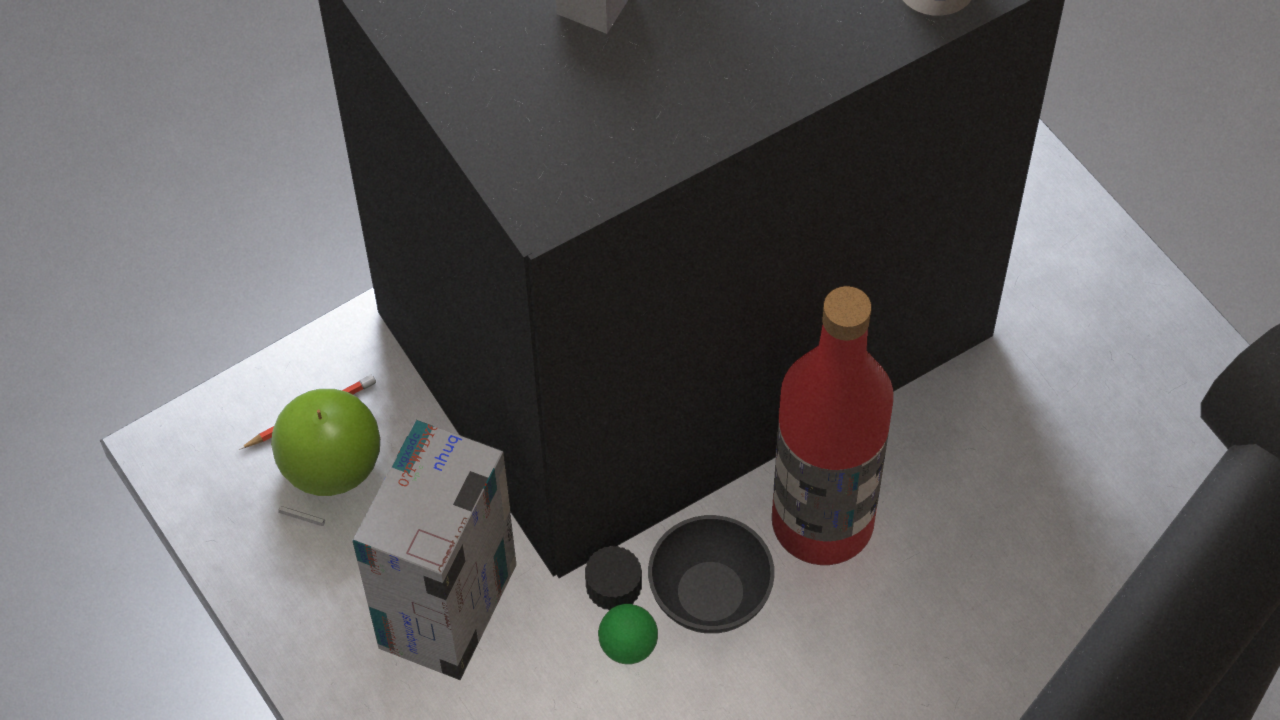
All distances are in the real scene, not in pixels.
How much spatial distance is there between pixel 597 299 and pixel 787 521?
0.333 meters

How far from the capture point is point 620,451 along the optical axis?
1757 millimetres

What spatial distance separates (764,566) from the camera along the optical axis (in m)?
1.840

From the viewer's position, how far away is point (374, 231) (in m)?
1.842

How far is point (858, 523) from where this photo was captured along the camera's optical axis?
5.983ft

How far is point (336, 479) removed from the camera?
1855 millimetres

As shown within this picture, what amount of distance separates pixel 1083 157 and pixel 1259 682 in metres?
1.549

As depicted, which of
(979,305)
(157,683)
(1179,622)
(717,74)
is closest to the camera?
(1179,622)

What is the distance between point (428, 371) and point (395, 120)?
0.339m

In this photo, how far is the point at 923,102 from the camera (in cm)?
160.8

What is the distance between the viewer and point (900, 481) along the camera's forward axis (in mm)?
1903

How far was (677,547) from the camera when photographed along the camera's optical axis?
6.089 ft

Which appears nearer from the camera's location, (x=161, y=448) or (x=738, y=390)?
(x=738, y=390)

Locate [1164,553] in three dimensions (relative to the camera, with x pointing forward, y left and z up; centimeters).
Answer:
(119.3, -24.4, -9.0)

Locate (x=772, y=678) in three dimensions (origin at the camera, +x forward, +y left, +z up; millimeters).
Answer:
(1824, -94, -227)

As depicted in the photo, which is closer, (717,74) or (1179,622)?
(1179,622)

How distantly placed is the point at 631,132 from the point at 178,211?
141.0 centimetres
